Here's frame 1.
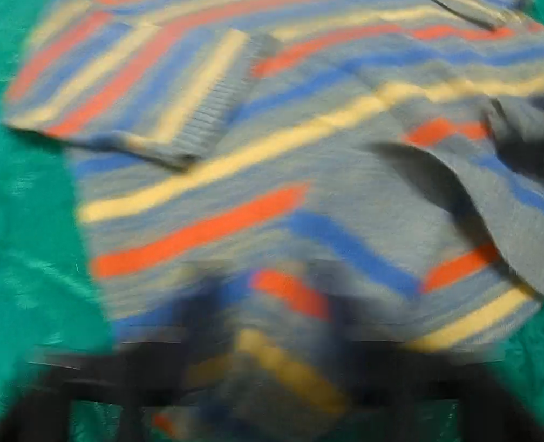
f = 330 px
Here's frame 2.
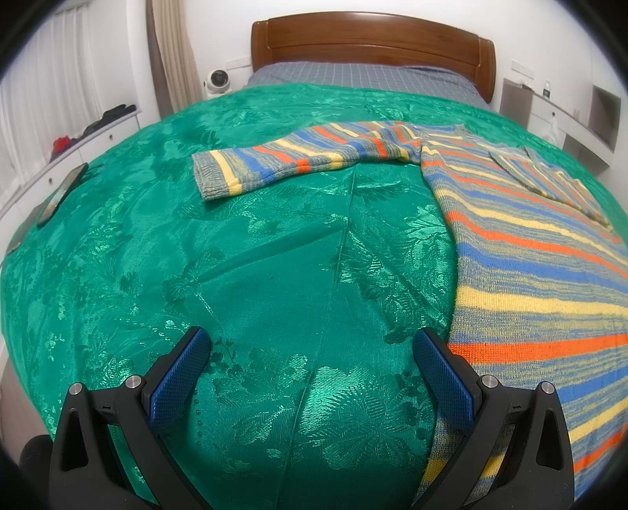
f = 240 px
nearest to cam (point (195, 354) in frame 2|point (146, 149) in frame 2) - point (195, 354) in frame 2
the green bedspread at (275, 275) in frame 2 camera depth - 5 inches
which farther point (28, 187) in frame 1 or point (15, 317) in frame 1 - point (28, 187) in frame 1
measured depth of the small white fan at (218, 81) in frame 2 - 57 inches
